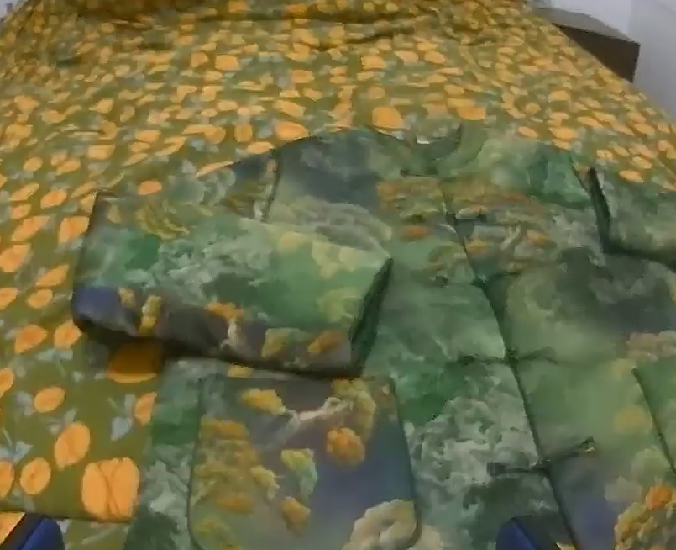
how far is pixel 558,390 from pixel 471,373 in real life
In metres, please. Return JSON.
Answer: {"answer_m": 0.08}
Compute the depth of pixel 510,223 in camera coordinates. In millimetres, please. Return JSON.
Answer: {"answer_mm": 567}
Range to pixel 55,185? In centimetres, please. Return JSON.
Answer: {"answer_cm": 64}
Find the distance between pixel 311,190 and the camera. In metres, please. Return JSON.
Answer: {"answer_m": 0.60}
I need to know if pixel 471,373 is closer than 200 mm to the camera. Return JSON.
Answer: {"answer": false}
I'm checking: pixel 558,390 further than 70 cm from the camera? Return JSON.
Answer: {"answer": false}
